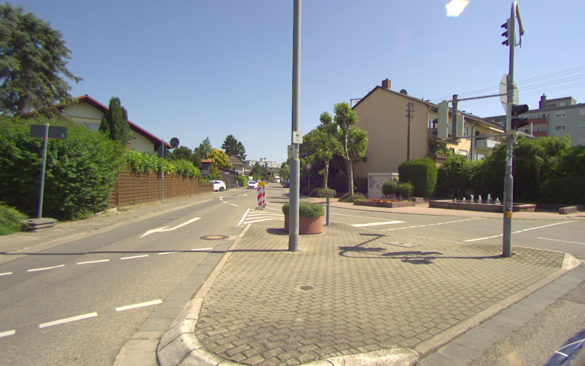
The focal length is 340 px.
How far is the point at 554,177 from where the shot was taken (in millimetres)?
24308

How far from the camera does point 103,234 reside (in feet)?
31.2

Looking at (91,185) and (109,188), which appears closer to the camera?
(91,185)

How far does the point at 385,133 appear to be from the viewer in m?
38.0

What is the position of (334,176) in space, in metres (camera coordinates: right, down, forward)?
(5.36, -0.77, 42.76)

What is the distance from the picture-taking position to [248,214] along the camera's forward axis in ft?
51.1

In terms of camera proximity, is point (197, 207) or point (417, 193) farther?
point (417, 193)

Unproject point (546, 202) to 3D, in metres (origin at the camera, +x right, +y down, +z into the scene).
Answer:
(19.05, 1.40, 24.96)

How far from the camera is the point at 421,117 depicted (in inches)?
1398

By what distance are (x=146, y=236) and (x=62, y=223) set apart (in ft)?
14.1

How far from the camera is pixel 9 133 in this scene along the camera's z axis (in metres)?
10.7

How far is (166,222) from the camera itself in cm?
1259

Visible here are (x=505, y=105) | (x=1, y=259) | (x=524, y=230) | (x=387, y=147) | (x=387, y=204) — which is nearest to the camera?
(x=1, y=259)

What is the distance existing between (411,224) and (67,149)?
12.6m

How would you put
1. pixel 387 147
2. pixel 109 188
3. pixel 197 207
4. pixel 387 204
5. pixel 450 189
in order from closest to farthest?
pixel 109 188 < pixel 197 207 < pixel 387 204 < pixel 450 189 < pixel 387 147

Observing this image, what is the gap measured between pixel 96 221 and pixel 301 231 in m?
7.63

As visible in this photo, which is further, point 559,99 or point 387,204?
point 559,99

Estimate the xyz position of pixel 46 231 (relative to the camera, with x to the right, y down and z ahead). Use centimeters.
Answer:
(-697, 132, 960)

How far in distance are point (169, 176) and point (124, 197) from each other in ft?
22.6

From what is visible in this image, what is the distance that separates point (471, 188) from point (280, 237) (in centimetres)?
2709

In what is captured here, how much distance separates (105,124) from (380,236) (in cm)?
1822

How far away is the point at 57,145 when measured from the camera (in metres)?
11.0

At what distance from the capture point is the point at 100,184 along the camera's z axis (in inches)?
510
